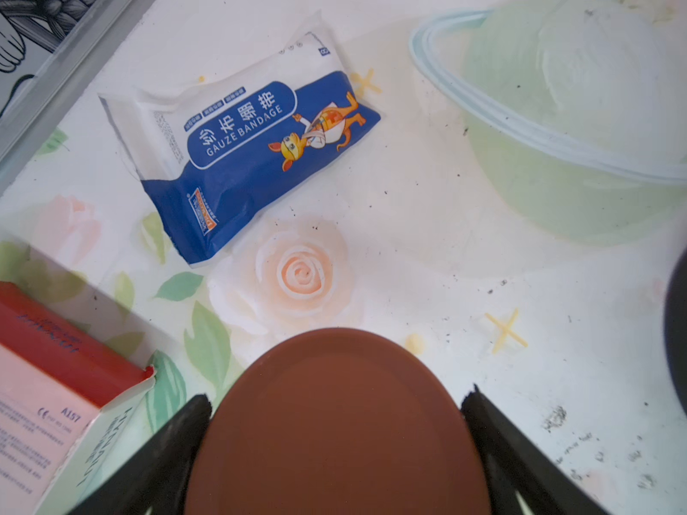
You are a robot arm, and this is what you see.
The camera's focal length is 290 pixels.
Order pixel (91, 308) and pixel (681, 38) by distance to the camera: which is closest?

Pixel (91, 308).

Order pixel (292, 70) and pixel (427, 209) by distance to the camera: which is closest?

Pixel (292, 70).

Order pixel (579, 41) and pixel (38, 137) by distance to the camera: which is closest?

Pixel (38, 137).

